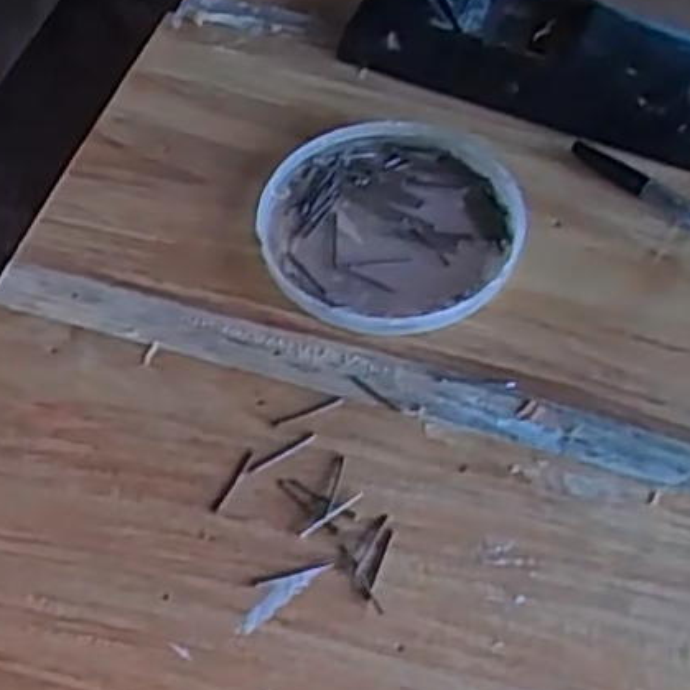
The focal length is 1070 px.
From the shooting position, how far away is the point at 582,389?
1.512 feet

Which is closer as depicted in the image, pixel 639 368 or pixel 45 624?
pixel 45 624

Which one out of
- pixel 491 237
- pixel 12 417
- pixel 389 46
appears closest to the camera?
pixel 12 417

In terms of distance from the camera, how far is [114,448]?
17.58 inches

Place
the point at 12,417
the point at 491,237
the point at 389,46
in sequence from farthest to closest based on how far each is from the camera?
the point at 389,46 → the point at 491,237 → the point at 12,417

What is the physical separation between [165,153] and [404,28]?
5.45 inches

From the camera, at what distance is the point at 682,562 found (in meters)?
0.415

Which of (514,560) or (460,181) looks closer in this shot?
(514,560)

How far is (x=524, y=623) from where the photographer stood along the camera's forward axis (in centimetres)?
40.1

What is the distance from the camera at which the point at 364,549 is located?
419 mm

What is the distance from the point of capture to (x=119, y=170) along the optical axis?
53.8cm

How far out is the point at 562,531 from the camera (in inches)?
16.62

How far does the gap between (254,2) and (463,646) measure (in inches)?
15.03

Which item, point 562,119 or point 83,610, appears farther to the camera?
point 562,119

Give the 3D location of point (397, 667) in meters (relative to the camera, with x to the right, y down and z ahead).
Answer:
(0.019, 0.118, 0.392)

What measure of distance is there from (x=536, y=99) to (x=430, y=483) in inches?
8.63

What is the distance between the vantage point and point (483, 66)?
0.544 meters

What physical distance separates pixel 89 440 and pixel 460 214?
0.672ft

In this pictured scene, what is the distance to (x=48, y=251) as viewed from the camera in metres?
0.509

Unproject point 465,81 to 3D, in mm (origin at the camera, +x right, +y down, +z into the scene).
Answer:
(62, -136, 555)

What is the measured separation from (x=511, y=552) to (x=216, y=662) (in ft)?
0.394

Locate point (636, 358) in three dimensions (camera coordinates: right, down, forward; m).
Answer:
(0.127, 0.006, 0.471)

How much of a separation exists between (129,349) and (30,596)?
0.397 ft
